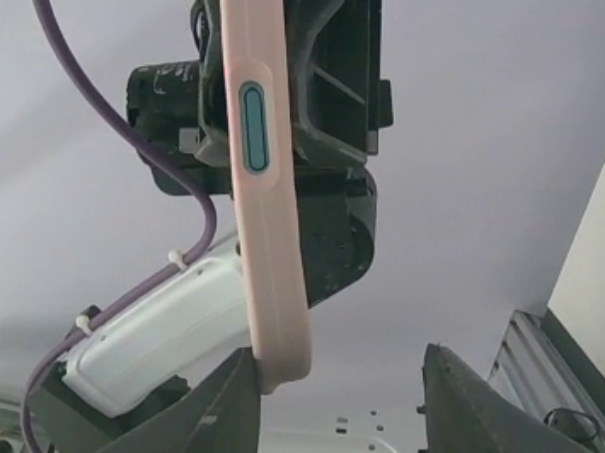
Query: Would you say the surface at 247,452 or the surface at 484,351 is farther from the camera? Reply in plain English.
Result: Depth comparison of the surface at 247,452 and the surface at 484,351: the farther is the surface at 484,351.
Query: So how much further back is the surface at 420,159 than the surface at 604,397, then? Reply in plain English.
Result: From the viewpoint, the surface at 420,159 is farther than the surface at 604,397 by approximately 8.9 inches.
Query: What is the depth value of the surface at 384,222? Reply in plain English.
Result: Measured from the camera, the surface at 384,222 is 31.1 inches away.
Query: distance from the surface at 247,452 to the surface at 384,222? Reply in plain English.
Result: The straight-line distance between the surface at 247,452 and the surface at 384,222 is 26.6 inches.
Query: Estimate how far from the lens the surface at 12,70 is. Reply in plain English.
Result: Looking through the camera, the surface at 12,70 is about 29.2 inches away.
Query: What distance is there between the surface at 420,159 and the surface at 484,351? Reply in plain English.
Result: The Euclidean distance from the surface at 420,159 to the surface at 484,351 measures 10.4 inches.
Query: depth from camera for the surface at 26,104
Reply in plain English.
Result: From where the picture was taken, the surface at 26,104 is about 29.5 inches away.
